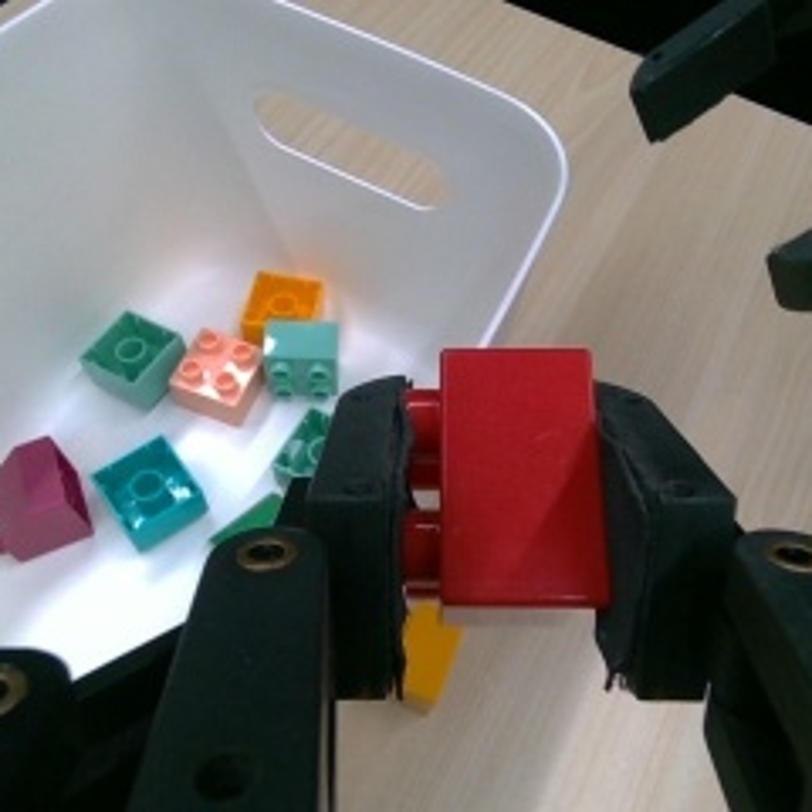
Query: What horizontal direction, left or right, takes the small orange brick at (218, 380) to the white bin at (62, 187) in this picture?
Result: Left.
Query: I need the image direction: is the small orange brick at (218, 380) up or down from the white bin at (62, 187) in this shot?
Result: Down.
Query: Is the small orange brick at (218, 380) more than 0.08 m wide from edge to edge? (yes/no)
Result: No.
